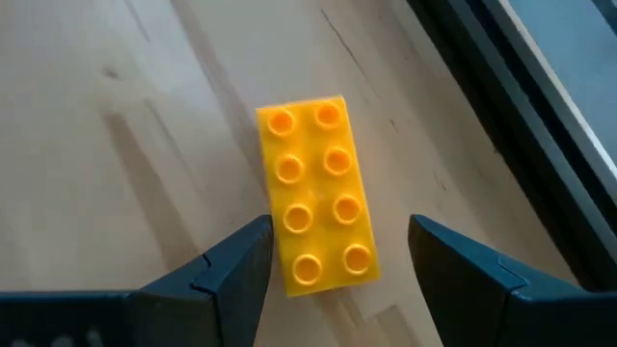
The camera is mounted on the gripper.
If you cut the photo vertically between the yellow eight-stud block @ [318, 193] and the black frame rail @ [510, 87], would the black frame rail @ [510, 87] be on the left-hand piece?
no
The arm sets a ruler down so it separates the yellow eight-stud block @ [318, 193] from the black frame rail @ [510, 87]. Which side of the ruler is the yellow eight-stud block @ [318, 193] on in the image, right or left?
left
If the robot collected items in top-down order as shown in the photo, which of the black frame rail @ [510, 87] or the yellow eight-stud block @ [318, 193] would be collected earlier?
the black frame rail
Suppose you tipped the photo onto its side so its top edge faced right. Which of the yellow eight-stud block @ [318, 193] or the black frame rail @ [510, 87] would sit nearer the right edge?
the black frame rail
